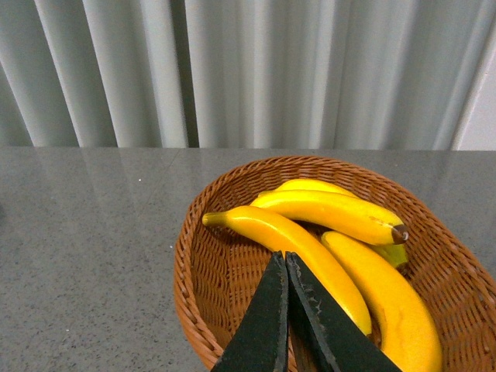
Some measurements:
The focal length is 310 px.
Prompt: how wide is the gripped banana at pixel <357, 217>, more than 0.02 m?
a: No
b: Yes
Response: b

